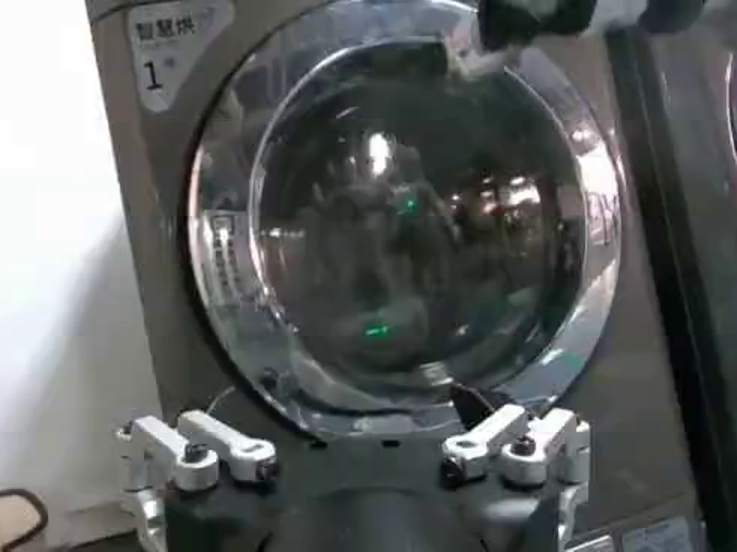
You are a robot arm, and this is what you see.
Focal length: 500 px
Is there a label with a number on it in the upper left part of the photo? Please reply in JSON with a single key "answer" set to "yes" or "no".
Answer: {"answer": "yes"}
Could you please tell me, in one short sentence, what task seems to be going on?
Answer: The robot seems to be working at the front of a laundry machine, perhaps to open or close its door.
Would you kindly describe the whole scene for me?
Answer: A grey front-loading laundry machine with a large round glass door in a shiny silver rim fills most of the view, and lights are reflected in the glass. White and black gripper parts reach in along the bottom edge, and another dark and white object is at the top right. A bright white surface is on the left, and part of a similar machine shows at the right edge.
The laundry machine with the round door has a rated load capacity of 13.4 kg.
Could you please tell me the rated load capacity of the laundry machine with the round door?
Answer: Its rated load capacity is 13.4 kg.
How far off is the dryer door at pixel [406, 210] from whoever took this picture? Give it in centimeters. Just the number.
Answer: 72.0
